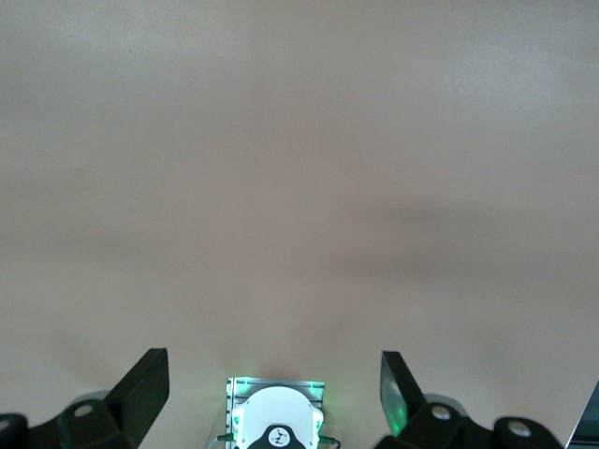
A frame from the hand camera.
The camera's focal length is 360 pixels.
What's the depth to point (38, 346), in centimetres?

68.5 cm

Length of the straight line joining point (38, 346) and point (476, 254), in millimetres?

840 mm

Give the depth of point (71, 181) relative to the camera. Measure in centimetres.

58.5 cm

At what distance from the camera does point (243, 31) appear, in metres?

0.522 m

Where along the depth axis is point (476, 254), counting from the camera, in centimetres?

65.4 cm

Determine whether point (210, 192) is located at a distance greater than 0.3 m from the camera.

yes

